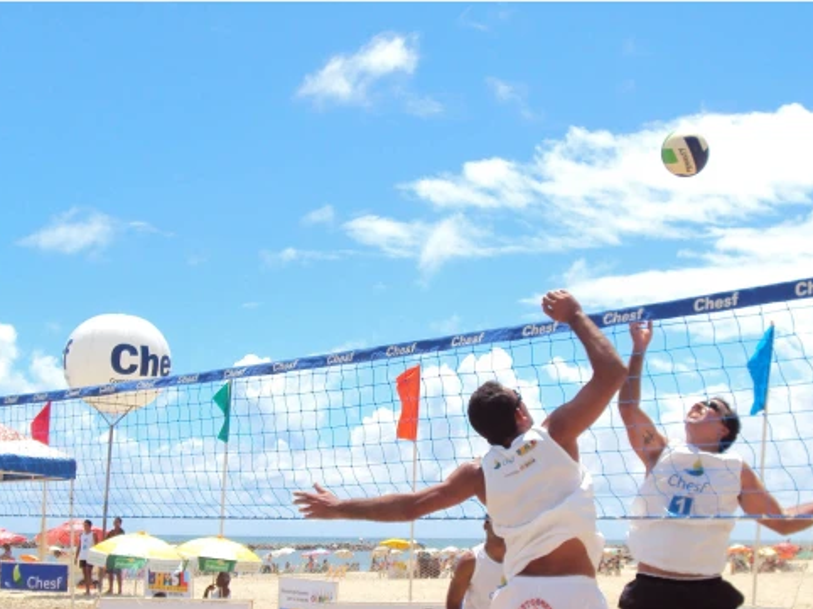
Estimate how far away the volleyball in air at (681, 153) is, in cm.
593.0
